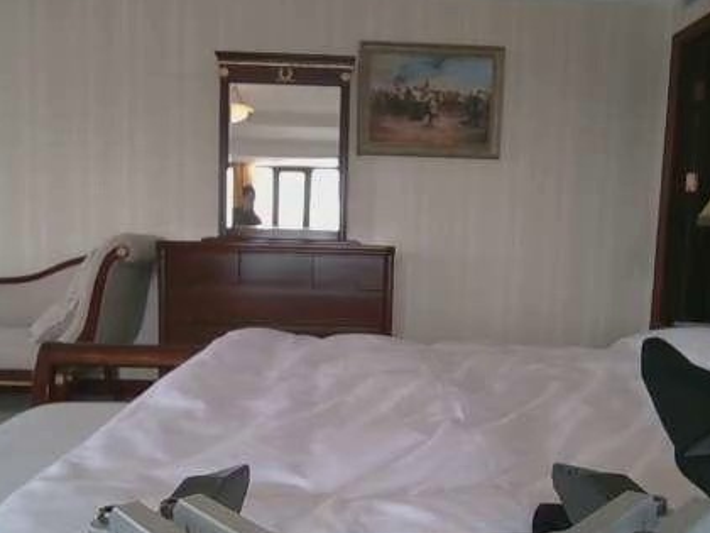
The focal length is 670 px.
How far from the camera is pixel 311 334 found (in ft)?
10.915

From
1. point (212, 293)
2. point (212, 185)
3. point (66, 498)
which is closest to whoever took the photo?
point (66, 498)

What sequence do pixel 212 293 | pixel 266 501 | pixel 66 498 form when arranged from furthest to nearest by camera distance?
pixel 212 293 > pixel 266 501 > pixel 66 498

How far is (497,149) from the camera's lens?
3828mm

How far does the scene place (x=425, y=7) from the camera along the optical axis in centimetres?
379.5

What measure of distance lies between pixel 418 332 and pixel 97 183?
197.4 cm

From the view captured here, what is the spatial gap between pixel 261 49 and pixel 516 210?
167.8cm

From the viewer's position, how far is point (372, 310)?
3.334 m

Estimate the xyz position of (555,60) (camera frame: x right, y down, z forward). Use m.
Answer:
(1.129, -1.155, 3.833)

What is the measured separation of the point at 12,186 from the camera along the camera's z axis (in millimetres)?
3720

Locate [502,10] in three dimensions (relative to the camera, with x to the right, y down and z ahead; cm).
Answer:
(82.4, -141.2, 381.4)

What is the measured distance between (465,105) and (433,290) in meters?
1.047

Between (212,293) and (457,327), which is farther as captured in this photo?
(457,327)

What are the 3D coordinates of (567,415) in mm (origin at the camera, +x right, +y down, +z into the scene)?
(320, 225, 983)

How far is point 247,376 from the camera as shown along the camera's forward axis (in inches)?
48.01

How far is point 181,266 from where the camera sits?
3297 millimetres

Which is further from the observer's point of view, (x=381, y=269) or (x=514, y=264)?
(x=514, y=264)

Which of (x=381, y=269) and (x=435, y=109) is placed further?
(x=435, y=109)

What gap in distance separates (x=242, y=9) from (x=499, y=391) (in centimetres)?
319.0

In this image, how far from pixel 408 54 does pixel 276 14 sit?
75.2 cm

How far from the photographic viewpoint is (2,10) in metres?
3.697

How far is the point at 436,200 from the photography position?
3.825m

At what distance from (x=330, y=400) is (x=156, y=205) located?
2.961 m
